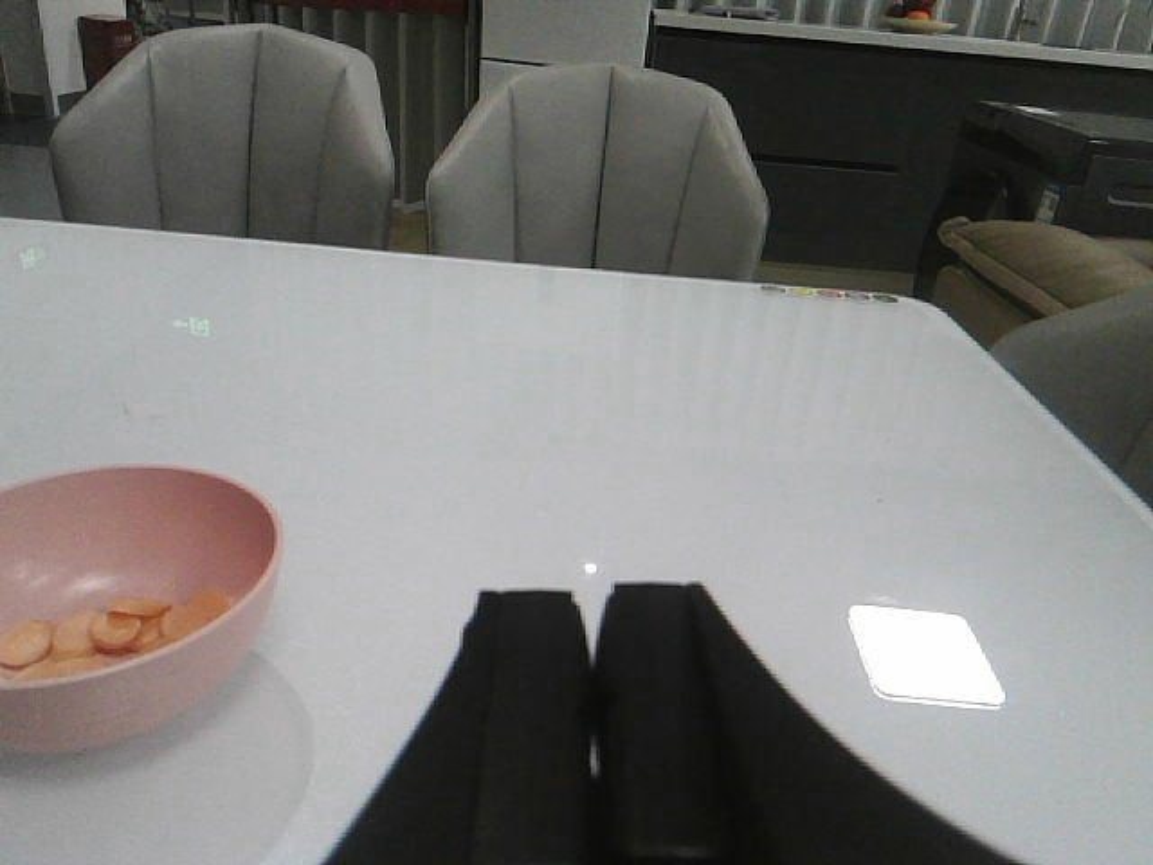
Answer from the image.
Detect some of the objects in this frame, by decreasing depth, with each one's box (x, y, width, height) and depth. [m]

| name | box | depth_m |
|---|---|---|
| brown cushion | [931, 265, 107, 83] | 1.432 |
| brown cushion | [939, 218, 214, 97] | 1.326 |
| gray upholstered chair | [50, 25, 345, 224] | 1.319 |
| gray upholstered chair | [425, 65, 344, 214] | 1.291 |
| gray upholstered chair | [991, 285, 162, 221] | 0.698 |
| white square coaster | [849, 606, 156, 102] | 0.406 |
| pink bowl | [0, 467, 281, 284] | 0.371 |
| orange carrot slice | [187, 589, 45, 31] | 0.370 |
| orange carrot slice | [108, 596, 63, 22] | 0.365 |
| orange carrot slice | [126, 618, 34, 34] | 0.357 |
| orange carrot slice | [160, 606, 51, 34] | 0.357 |
| orange carrot slice | [50, 611, 47, 50] | 0.351 |
| orange carrot slice | [90, 613, 51, 39] | 0.350 |
| orange carrot slice | [14, 654, 96, 27] | 0.337 |

